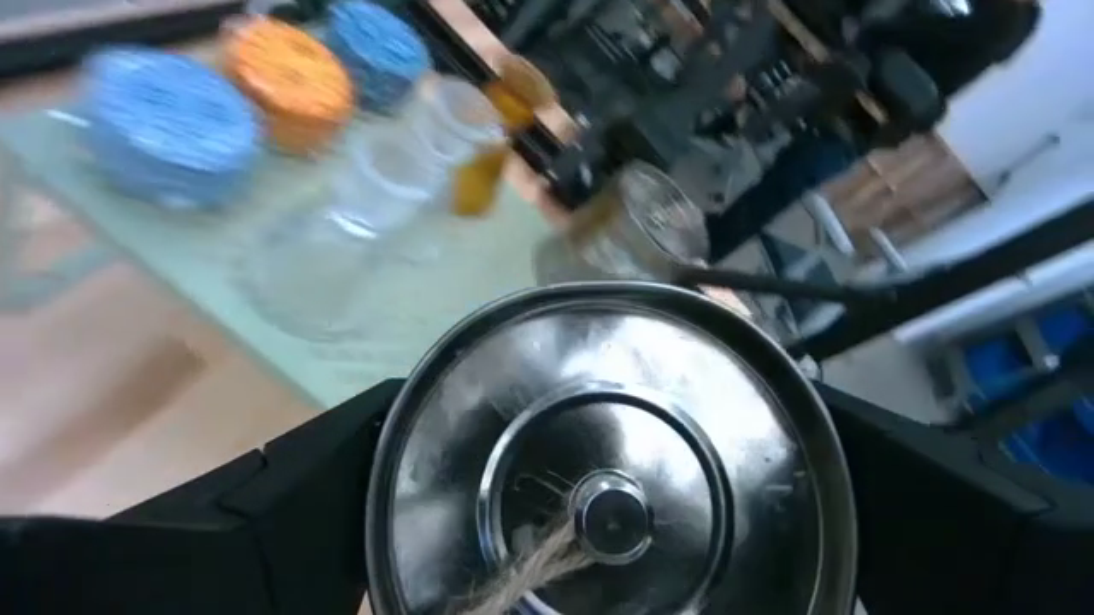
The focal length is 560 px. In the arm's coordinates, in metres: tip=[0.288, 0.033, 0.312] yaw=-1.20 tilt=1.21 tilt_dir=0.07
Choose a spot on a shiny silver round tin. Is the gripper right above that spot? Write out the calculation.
Shiny silver round tin: at (602, 465)
Where the gripper would land: (602, 409)
Gap right in the image ≈ -0.011 m
Gap up in the image ≈ -0.019 m
Image right, in the arm's axes = (cos(yaw), sin(yaw)) = (cos(-1.20), sin(-1.20)) = (0.362, -0.932)
Image up, in the arm's axes = (-sin(yaw), cos(yaw)) = (0.932, 0.362)
Move = gap right × image right + gap up × image up = -0.011 × (0.362, -0.932) + (-0.019) × (0.932, 0.362) = (-0.022, 0.003) m
New position = tip + move = (0.288, 0.033) + (-0.022, 0.003) = (0.266, 0.036) m
Length of the move = √((-0.022)² + 0.003²) = 0.022 m
Lined up (within 0.02 m)? 0.022 ≥ 0.02, so no
